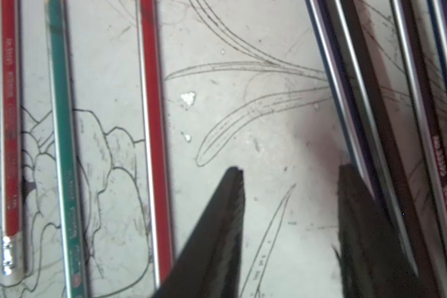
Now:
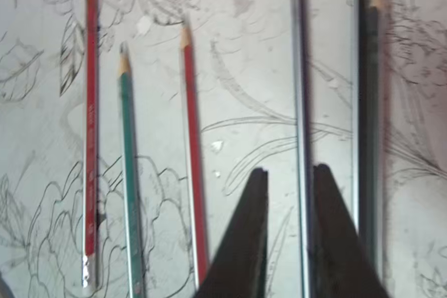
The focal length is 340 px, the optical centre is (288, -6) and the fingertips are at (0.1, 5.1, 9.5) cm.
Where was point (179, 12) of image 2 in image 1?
out of view
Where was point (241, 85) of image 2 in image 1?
[222, 17]
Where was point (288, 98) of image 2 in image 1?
[291, 36]
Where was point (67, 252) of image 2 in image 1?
out of view
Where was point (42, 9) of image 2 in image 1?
out of view
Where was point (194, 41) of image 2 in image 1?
out of view
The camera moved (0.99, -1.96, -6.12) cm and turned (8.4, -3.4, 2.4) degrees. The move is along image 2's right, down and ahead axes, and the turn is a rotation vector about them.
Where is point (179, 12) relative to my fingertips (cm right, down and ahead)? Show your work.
Same point in image 1: out of view, so can't triangulate
Depth by eye: about 21.7 cm
Right of the camera = (x - centre x) * depth / focal length = (179 - 288) * 21.7 / 340 = -7.0 cm
Down from the camera = (y - centre y) * depth / focal length = (12 - (-6)) * 21.7 / 340 = 1.1 cm
Offset = (right, down, depth) - fingertips = (-7.0, 1.1, 21.7) - (0.1, 5.1, 9.5) = (-7.1, -4.0, 12.2) cm
Would the fingertips close on that exact spot? no
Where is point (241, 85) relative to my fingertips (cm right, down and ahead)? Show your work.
Same point in image 1: (222, 17)
Lens distortion: small, but non-square pixels can throw off triangulation
Depth by eye: about 19.5 cm
Right of the camera: about -2.7 cm
Down from the camera: about 4.9 cm
Offset = (right, down, depth) - fingertips = (-2.7, 4.9, 19.5) - (0.1, 5.1, 9.5) = (-2.8, -0.2, 10.0) cm
Would the fingertips close on that exact spot? no
